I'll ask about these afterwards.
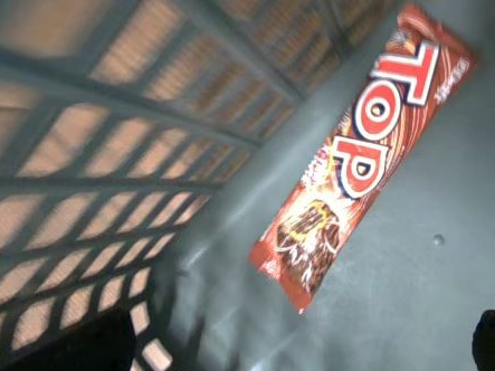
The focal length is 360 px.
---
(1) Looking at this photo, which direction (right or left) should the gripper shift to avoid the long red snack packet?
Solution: left
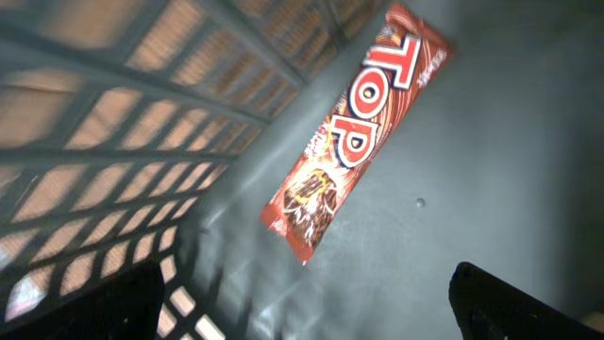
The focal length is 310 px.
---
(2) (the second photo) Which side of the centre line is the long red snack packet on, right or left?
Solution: right
